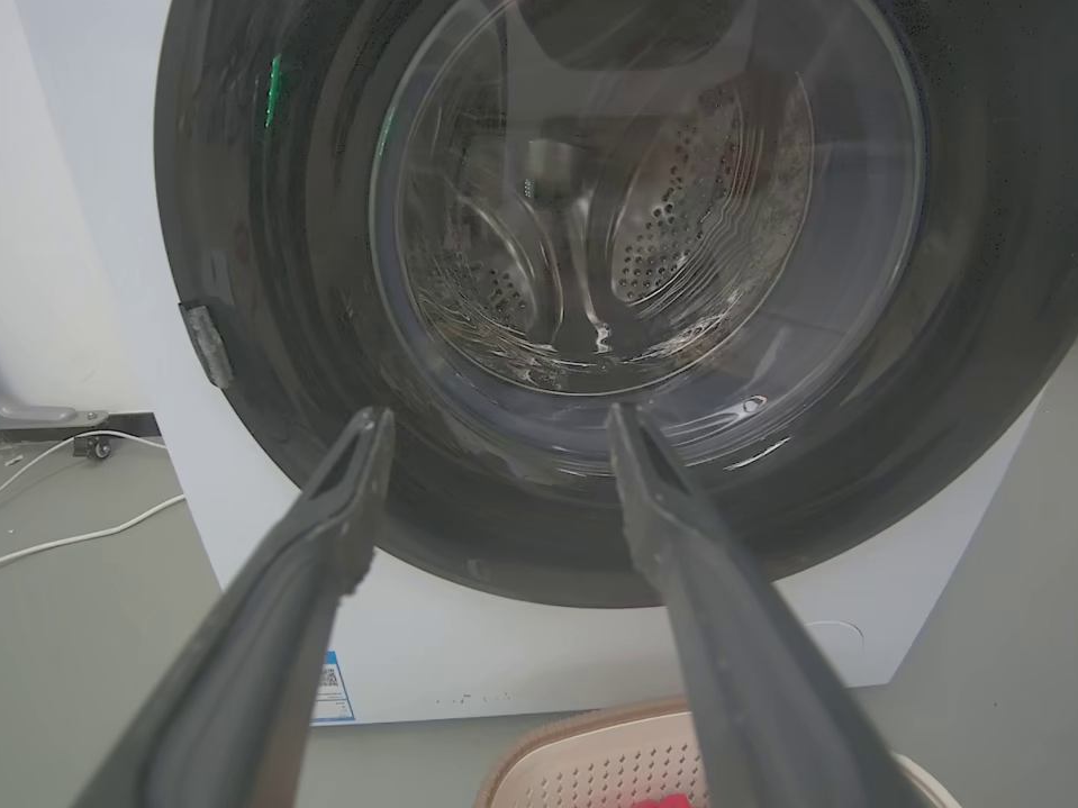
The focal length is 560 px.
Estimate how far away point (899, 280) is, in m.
0.313
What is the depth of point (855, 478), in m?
0.353
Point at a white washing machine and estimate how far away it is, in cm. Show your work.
Position in the image: (913, 309)
Endpoints: (134, 360), (1058, 360)
Size in pixels = 1058 - 134 = 924 px
Real size ≈ 54.2 cm
Distance from the camera = focal length × real size / size in pixels = 560 × 54.2 / 924 = 32.8 cm
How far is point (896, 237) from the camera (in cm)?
30.9
